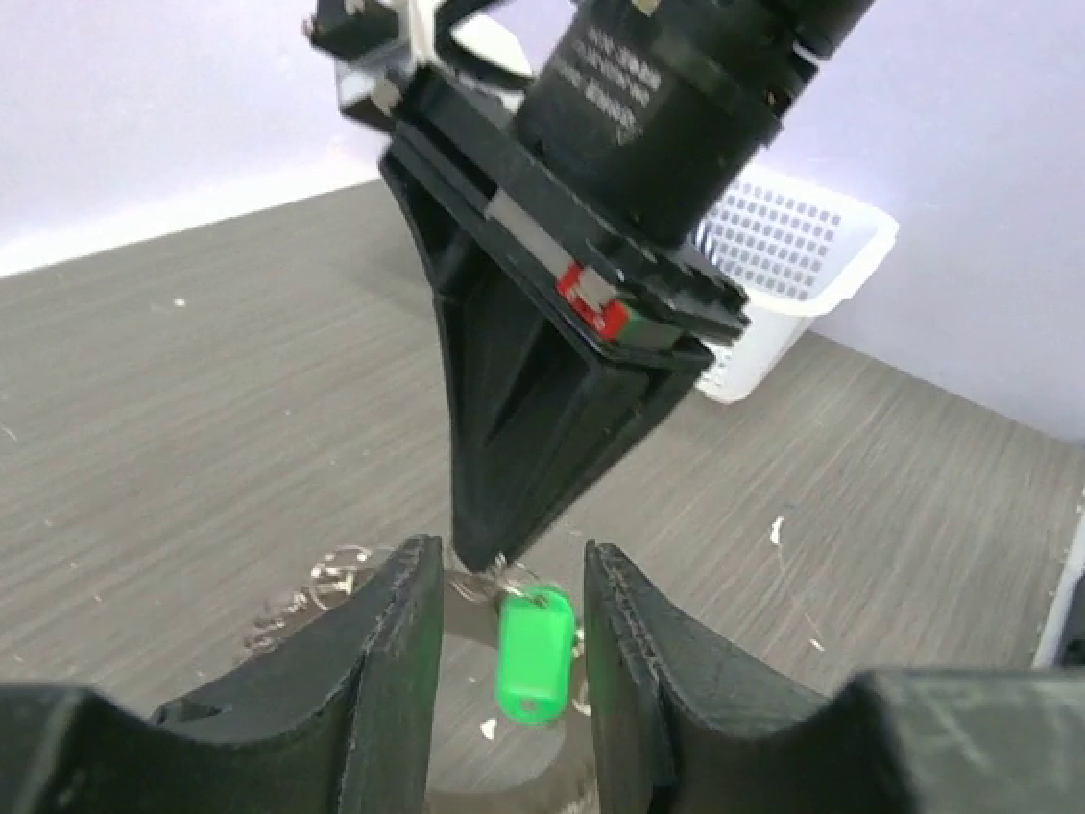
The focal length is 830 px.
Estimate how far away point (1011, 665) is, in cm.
44.9
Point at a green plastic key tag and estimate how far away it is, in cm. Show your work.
Pixel: (538, 611)
Edge pixels: (530, 725), (540, 587)
Size in the image = √((540 - 530)² + (725 - 587)²) = 138 px
Actual size ≈ 4.2 cm
Distance from the camera = focal length · actual size / size in the image = 830 · 4.2 / 138 = 25.3 cm
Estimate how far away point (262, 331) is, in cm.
60.3
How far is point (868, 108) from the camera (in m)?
0.671
